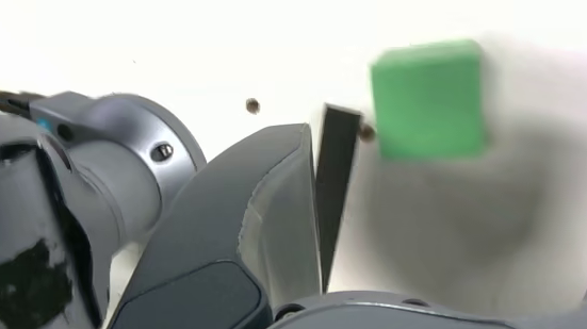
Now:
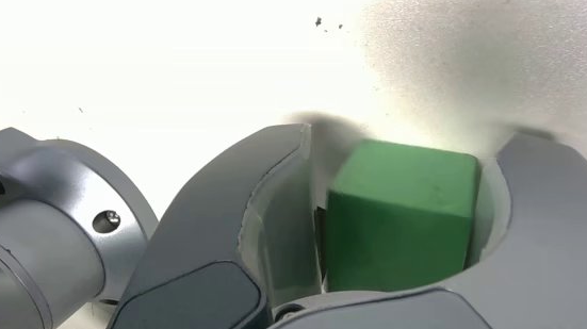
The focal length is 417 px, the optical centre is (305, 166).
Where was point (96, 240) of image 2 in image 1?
[153, 168]
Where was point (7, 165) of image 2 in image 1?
[78, 115]
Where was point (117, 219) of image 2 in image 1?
[171, 151]
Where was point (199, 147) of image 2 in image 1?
[240, 77]
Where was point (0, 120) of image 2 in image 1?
[63, 87]
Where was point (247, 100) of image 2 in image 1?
[279, 29]
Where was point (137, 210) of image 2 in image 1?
[187, 143]
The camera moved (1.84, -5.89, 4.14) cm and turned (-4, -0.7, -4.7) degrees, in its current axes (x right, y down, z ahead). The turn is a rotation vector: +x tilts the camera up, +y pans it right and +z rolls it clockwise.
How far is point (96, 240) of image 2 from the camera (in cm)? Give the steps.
Match in image 1: (153, 168)
Lens distortion: small
Corrected for the turn = (153, 168) rotated by (4, 0.7, 4.7) degrees = (160, 127)
Disparity in y = 127 - 240 = -113 px
Pixels from centre = 127 - 166 = -39 px
Depth = (focal length * move down - pixels from centre * move ahead) / disparity = (417 * (-5.89) - (-39) * 4.14) / (-113) = (-2456.13 - (-161.46)) / (-113) = -2294.67 / (-113) = 20.3 cm
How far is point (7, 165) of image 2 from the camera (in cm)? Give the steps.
Match in image 1: (78, 115)
Lens distortion: small
Corrected for the turn = (78, 115) rotated by (4, 0.7, 4.7) degrees = (88, 67)
Disparity in y = 67 - 165 = -98 px
Pixels from centre = 67 - 166 = -99 px
Depth = (focal length * move down - pixels from centre * move ahead) / disparity = (417 * (-5.89) - (-99) * 4.14) / (-98) = (-2456.13 - (-409.86)) / (-98) = -2046.27 / (-98) = 20.9 cm
